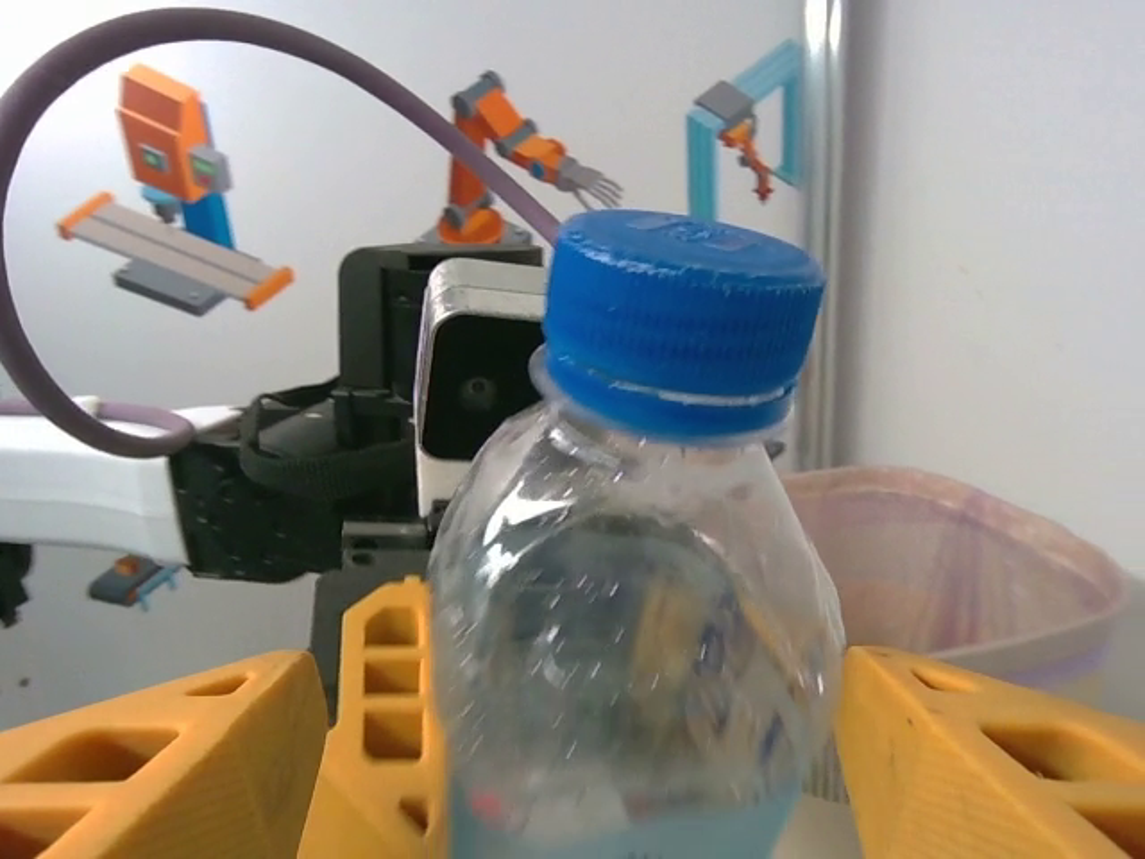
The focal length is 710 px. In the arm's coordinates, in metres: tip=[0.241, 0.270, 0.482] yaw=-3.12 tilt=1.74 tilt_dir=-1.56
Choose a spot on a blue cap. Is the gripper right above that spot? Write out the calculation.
Blue cap: pixel (677, 317)
Spot straight below the gripper: (578, 685)
Offset right in the image ≈ 0.013 m
Offset up in the image ≈ -0.002 m
Image right, in the arm's axes = (cos(yaw), sin(yaw)) = (cos(-3.12), sin(-3.12)) = (-1.000, -0.022)
Image up, in the arm's axes = (-sin(yaw), cos(yaw)) = (0.022, -1.000)
Move = offset right · image right + offset up · image up = 0.013 · (-1.000, -0.022) + (-0.002) · (0.022, -1.000) = (-0.013, 0.002) m
New position = tip + move = (0.241, 0.270) + (-0.013, 0.002) = (0.228, 0.272) m
Length of the move = √((-0.013)² + 0.002²) = 0.013 m
Lined up (within 0.02 m)? 0.013 < 0.02, so yes
